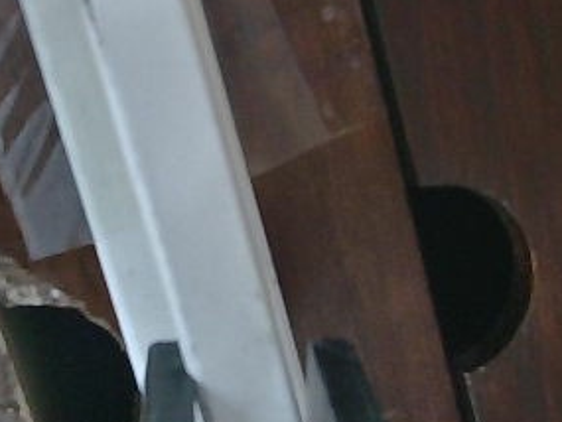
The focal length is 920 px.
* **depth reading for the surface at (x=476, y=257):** 19 centimeters.
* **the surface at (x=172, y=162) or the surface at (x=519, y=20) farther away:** The surface at (x=519, y=20).
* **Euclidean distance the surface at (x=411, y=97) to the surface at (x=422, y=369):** 5 centimeters.
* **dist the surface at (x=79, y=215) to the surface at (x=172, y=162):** 4 centimeters.
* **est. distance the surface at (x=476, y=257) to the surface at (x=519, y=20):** 5 centimeters.
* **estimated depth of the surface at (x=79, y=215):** 16 centimeters.
